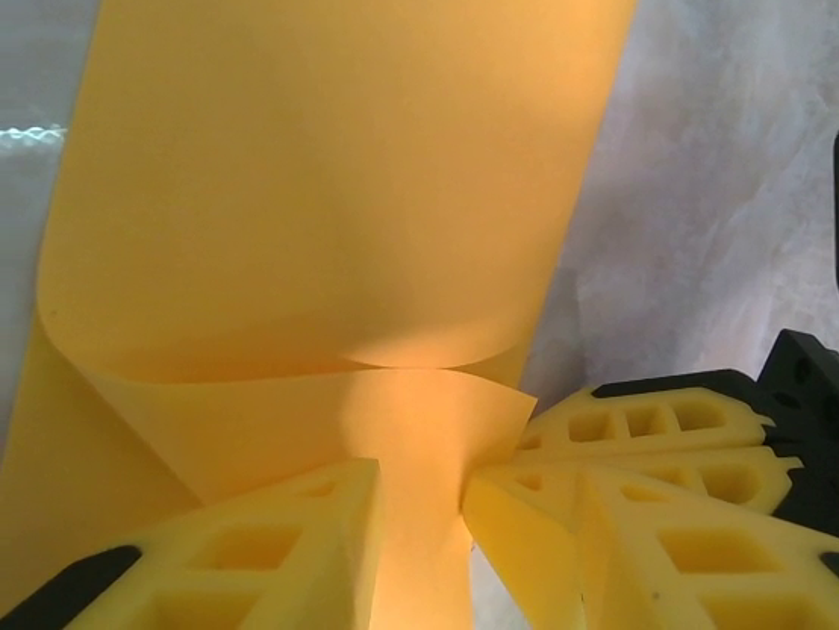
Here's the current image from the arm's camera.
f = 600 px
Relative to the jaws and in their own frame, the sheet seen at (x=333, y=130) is 2.2 centimetres left, 5.1 centimetres up and 2.1 centimetres forward.
